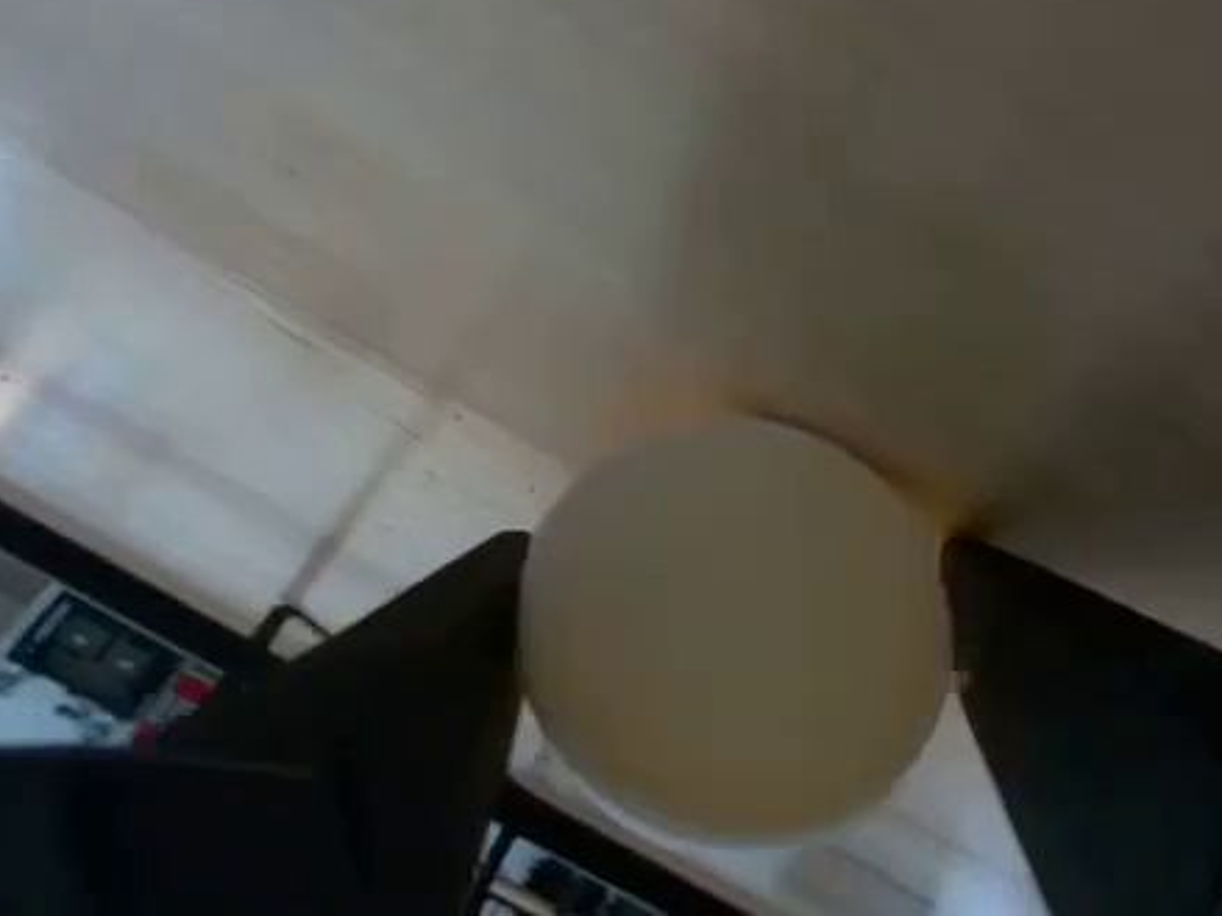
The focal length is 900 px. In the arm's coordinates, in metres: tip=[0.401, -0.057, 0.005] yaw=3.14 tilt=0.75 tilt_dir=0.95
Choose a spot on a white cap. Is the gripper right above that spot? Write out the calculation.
White cap: pixel (736, 622)
Going straight down, the gripper lands at: (757, 579)
Error right in the image ≈ 0.003 m
Error up in the image ≈ 0.014 m (measured in the arm's xy plane; from this camera angle, the point appears below the landing spot)
Image right, in the arm's axes = (cos(yaw), sin(yaw)) = (cos(3.14), sin(3.14)) = (-1.000, 0.002)
Image up, in the arm's axes = (-sin(yaw), cos(yaw)) = (-0.002, -1.000)
Move = error right · image right + error up · image up = 0.003 · (-1.000, 0.002) + 0.014 · (-0.002, -1.000) = (-0.003, -0.014) m
Target = tip + move = (0.401, -0.057) + (-0.003, -0.014) = (0.398, -0.071) m
Distance to move = √((-0.003)² + (-0.014)²) = 0.014 m
Lined up (within 0.02 m)? 0.014 < 0.02, so yes
